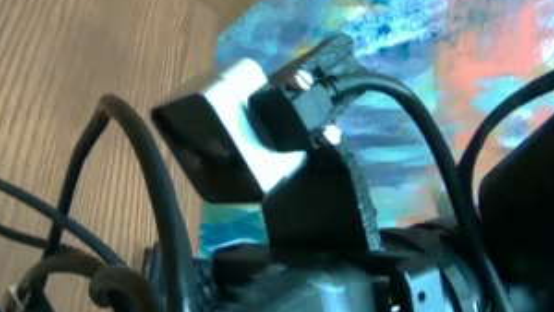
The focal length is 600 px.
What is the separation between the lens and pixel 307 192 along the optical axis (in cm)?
19.7

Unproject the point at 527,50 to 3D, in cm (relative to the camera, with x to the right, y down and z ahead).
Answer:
(34.3, -14.4, 90.4)

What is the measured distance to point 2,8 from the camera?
0.532 metres

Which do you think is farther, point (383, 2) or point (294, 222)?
point (383, 2)

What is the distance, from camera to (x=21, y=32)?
534 millimetres

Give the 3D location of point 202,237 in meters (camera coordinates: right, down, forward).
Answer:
(-0.075, 0.081, 0.590)

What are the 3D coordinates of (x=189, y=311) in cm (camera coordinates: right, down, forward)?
(-1.3, 2.3, 8.7)

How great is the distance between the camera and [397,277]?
0.551ft

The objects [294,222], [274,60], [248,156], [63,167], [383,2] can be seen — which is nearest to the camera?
[248,156]

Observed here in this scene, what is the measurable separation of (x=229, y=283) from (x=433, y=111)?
83.7 cm

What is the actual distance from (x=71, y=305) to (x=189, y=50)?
0.383 m

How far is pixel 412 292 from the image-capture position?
0.165 meters

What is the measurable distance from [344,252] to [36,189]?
34.4 centimetres

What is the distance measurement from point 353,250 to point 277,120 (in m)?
0.048

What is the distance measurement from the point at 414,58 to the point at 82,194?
57.6 cm

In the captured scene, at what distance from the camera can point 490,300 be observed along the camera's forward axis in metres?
0.213

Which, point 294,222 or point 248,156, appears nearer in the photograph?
point 248,156

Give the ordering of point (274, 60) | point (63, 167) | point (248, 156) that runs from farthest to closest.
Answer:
point (274, 60), point (63, 167), point (248, 156)

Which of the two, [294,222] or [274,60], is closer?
[294,222]

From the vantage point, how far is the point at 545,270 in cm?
21.0

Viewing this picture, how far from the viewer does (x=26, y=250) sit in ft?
1.405

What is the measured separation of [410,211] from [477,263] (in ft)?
3.130

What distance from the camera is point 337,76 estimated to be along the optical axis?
18.8 cm
